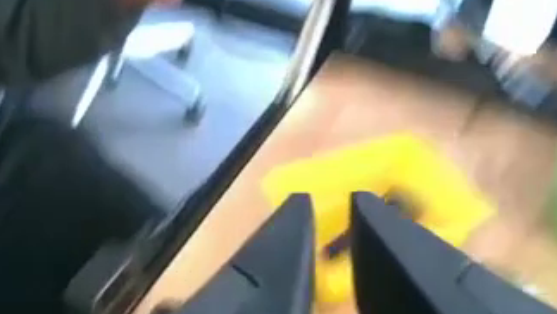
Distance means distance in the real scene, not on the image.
Prompt: The spot at x=394, y=42 to the spot at x=99, y=106, how far? No need to be exact.
Response: approx. 121 cm

Prompt: Is the spot at x=500, y=164 in excess of 40 cm from the lens?
Response: yep

Prompt: If I drew a straight line from the spot at x=154, y=133 to the spot at x=204, y=197, how long would it be? No need to be exact.
Response: approx. 116 cm

Prompt: How far is the spot at x=204, y=197 from me, looking through this camera? No need to be exact.
Response: approx. 51 cm

Prompt: What distance is the spot at x=99, y=106 from the camera at? No need to be exact.
Response: approx. 169 cm

Prompt: The spot at x=394, y=42 is how far from the camera? No need to be exact.
Response: approx. 70 cm

